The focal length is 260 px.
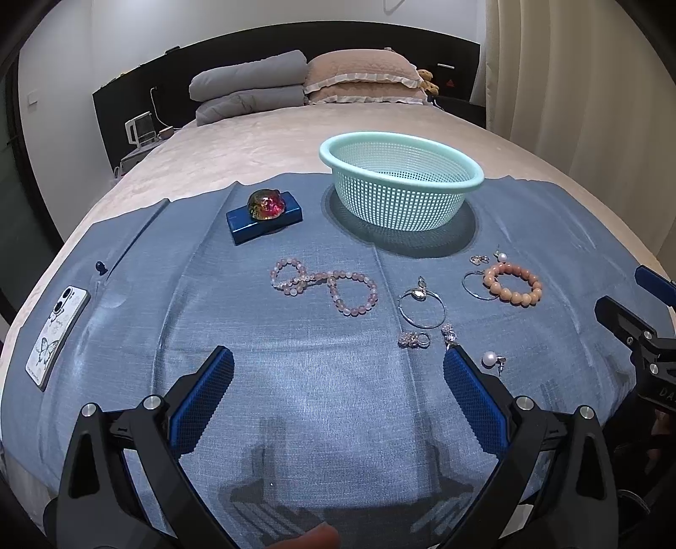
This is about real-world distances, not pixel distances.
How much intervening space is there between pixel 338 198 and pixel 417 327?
217mm

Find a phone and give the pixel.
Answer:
[57, 333]

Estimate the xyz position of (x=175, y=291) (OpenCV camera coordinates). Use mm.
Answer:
(-163, 16, 227)

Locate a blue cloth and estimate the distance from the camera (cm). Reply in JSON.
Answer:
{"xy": [295, 380], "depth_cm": 17.7}

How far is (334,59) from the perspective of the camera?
1.073m

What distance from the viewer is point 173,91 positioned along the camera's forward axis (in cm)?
116.3

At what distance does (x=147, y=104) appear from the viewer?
1.149 m

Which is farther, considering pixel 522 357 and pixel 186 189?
pixel 186 189

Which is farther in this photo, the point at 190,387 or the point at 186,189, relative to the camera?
the point at 186,189

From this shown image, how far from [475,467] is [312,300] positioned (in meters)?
0.192

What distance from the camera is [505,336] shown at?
0.192 meters

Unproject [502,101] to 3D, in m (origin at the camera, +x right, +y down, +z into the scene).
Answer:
(1.037, -1.095, 1.114)

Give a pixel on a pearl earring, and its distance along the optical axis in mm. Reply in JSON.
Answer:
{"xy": [490, 359], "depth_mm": 171}

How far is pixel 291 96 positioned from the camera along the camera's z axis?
1091 millimetres

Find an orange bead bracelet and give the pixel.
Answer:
(513,283)

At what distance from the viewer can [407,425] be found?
0.151 m

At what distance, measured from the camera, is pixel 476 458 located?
0.413 ft

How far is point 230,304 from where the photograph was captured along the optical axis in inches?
8.86

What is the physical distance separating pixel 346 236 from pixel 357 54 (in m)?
1.427

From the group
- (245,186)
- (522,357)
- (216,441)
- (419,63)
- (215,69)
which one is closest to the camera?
(216,441)

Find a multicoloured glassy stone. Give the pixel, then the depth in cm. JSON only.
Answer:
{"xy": [265, 204], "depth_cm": 28.6}

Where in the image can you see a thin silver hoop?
(422,310)

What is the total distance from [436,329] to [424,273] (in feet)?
0.225
